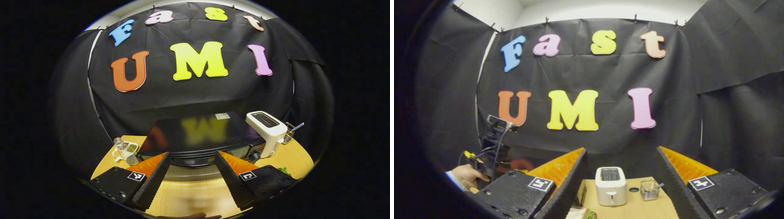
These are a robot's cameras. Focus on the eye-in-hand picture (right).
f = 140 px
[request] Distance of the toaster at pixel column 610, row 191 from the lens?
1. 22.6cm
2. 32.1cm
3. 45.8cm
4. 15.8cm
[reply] 3
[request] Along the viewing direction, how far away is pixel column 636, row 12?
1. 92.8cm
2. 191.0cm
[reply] 1
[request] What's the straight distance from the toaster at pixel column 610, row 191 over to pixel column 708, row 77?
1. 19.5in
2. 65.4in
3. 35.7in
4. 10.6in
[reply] 3
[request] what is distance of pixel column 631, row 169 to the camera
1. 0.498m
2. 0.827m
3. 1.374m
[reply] 2
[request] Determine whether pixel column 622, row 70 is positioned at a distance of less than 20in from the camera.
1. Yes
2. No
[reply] 2
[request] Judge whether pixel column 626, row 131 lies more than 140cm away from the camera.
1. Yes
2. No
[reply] 2
